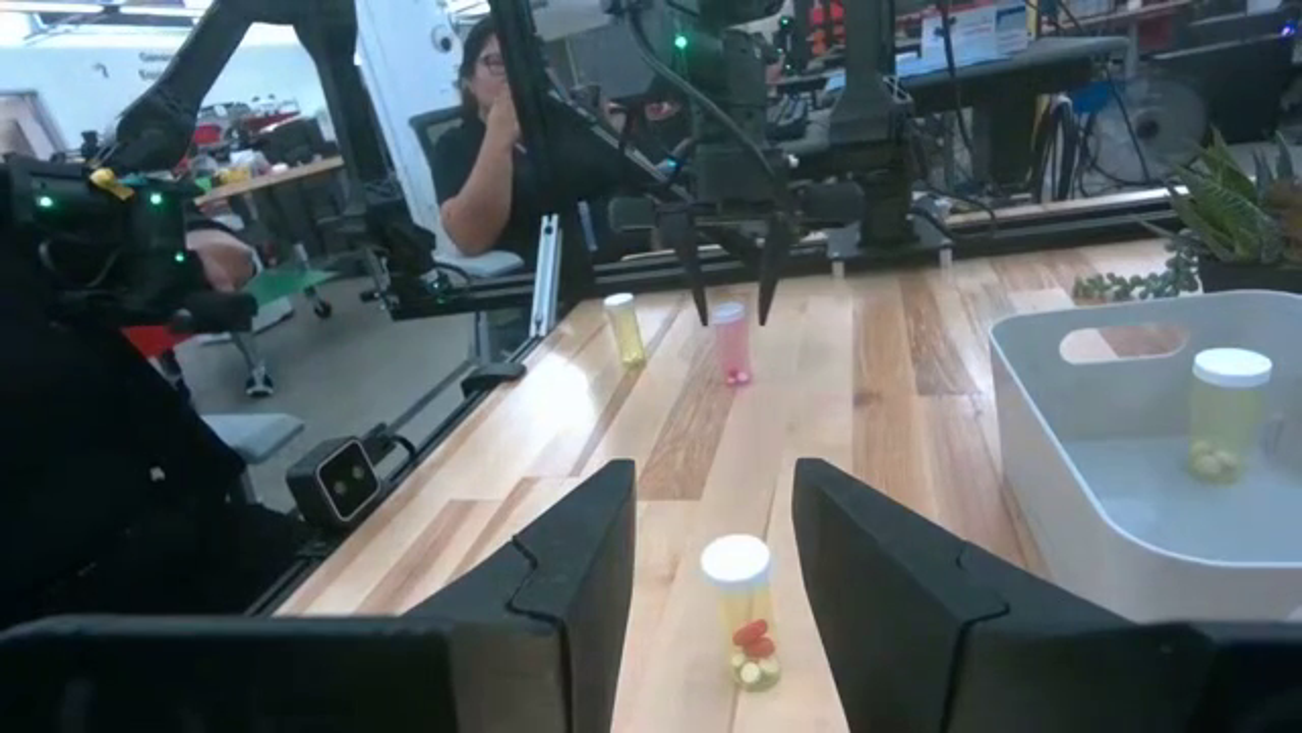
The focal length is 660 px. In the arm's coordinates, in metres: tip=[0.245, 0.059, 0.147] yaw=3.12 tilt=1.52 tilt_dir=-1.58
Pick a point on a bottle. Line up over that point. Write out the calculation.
Bottle: at (731, 347)
Where the gripper would land: below the image
Offset right in the image ≈ 0.029 m
Offset up in the image ≈ 0.394 m
Image right, in the arm's axes = (cos(yaw), sin(yaw)) = (cos(3.12), sin(3.12)) = (-1.000, 0.022)
Image up, in the arm's axes = (-sin(yaw), cos(yaw)) = (-0.022, -1.000)
Move = offset right * image right + offset up * image up = 0.029 * (-1.000, 0.022) + 0.394 * (-0.022, -1.000) = (-0.038, -0.393) m
Goal = tip + move = (0.245, 0.059) + (-0.038, -0.393) = (0.207, -0.334) m
Distance to move = sqrt((-0.038)^2 + (-0.393)^2) = 0.395 m
Lined up already (within 0.02 m)? 0.395 >= 0.02, so no
